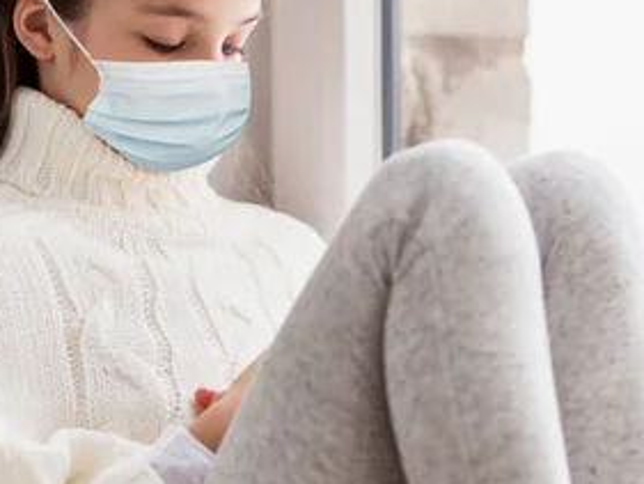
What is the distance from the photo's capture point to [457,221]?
1022 mm

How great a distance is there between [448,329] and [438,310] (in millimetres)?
13

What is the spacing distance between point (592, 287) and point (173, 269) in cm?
44

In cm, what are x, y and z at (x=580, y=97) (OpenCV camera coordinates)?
(26, -15, 165)

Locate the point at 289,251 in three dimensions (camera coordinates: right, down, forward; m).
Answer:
(-0.03, 0.01, 1.57)

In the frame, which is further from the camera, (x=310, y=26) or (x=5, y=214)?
(x=310, y=26)

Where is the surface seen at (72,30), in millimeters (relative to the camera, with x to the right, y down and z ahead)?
(-221, -186, 1440)

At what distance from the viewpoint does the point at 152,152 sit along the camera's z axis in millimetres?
1422

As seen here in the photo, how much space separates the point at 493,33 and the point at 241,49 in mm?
275

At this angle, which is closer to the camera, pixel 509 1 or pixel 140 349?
pixel 140 349

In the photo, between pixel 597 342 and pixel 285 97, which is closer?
pixel 597 342

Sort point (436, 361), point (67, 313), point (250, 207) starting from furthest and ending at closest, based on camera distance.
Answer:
1. point (250, 207)
2. point (67, 313)
3. point (436, 361)

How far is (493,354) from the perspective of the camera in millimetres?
997

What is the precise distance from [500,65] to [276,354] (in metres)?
0.72

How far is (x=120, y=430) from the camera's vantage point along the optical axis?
4.29 ft

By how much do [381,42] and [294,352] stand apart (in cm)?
77

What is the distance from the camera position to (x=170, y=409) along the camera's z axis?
133cm

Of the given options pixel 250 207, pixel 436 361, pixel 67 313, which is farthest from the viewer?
pixel 250 207

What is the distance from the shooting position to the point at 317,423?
1042 millimetres

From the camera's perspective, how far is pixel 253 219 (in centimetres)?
158

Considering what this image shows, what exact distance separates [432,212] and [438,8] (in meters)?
0.74

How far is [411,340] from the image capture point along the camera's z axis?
1009 millimetres

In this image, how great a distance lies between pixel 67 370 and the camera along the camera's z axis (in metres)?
1.29
